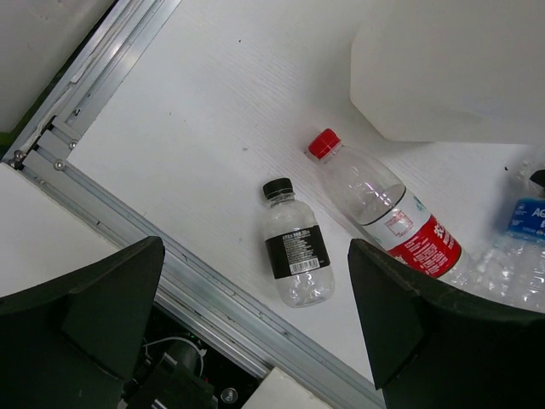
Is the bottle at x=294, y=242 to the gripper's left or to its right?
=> right
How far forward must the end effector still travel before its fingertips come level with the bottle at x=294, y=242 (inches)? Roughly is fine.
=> 4
